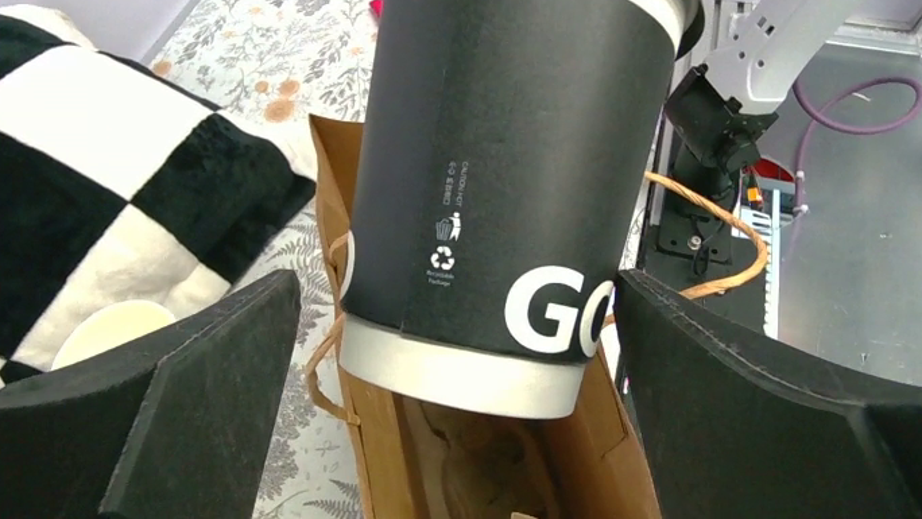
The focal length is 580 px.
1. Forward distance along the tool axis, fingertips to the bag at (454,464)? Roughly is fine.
6 centimeters.
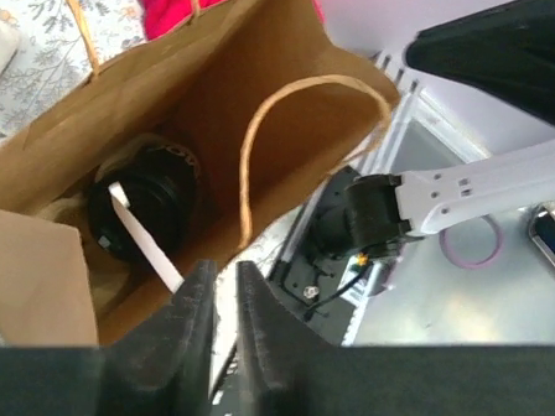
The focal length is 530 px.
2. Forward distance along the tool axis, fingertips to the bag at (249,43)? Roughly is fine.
27 centimeters.
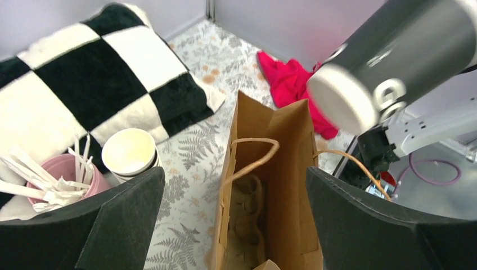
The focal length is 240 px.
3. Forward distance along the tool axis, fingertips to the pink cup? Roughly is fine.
16 centimeters.
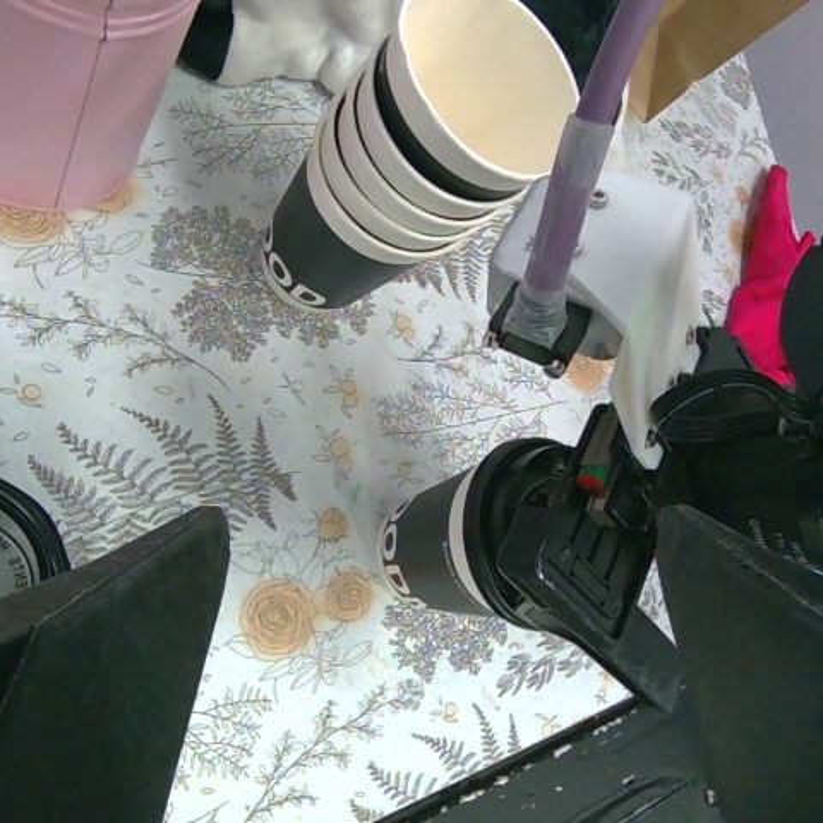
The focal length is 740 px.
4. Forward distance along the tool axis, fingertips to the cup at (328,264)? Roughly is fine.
21 centimeters.
